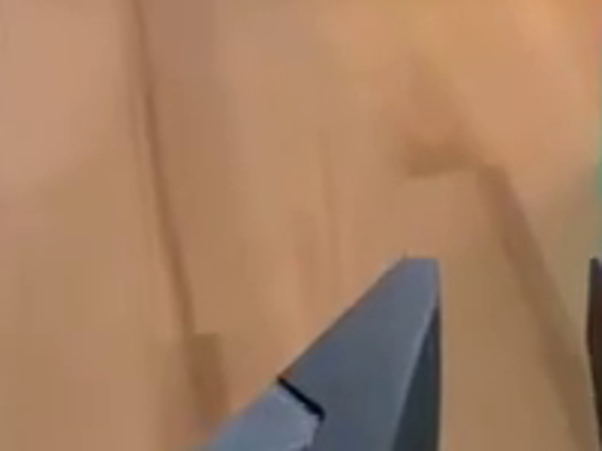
[INFO] estimated depth of the spot at pixel <203, 272>: 32.6 cm.
[INFO] estimated depth of the spot at pixel <248, 437>: 7.0 cm.
[INFO] estimated depth of the spot at pixel <76, 422>: 29.6 cm.
[INFO] estimated depth of the spot at pixel <329, 356>: 8.2 cm.
[INFO] estimated depth of the spot at pixel <133, 260>: 33.0 cm.
[INFO] estimated depth of the spot at pixel <392, 172>: 34.9 cm.
